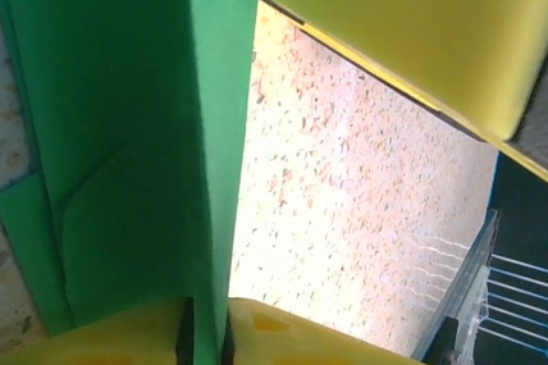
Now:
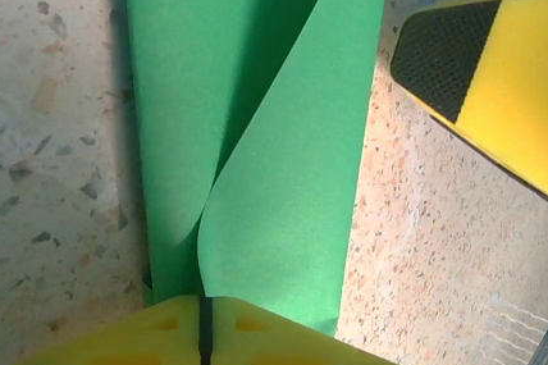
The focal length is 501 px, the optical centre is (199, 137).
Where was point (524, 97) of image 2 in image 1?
out of view
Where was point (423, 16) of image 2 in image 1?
moved
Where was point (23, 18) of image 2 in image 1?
out of view
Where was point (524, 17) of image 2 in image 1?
out of view
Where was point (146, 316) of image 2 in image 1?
on the gripper
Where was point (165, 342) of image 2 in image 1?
on the gripper
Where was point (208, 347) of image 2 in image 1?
on the gripper
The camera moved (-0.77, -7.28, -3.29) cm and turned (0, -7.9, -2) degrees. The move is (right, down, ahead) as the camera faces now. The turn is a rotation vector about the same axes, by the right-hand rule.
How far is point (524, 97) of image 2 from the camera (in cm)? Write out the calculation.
Match in image 1: out of view, so can't triangulate
Depth ≈ 11.2 cm
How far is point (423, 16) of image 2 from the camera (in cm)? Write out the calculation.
Match in image 1: it moved, so can't triangulate
Depth ≈ 11.3 cm
